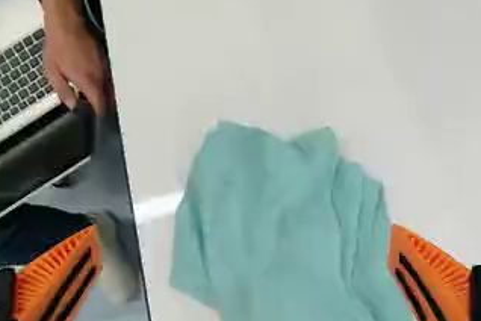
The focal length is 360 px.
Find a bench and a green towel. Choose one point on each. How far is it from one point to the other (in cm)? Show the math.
Bench: at (465, 50), depth ≈ 33.9 cm
Green towel: at (291, 255), depth ≈ 27.2 cm
Difference across the image ≈ 24.6 cm
Depth difference = 33.9 − 27.2 = 6.7 cm
Distance = √(difference across the image² + depth difference²) = √(24.6² + 6.7²) = 25.5 cm
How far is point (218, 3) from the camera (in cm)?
40.0
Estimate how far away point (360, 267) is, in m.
0.300
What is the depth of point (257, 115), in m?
0.357
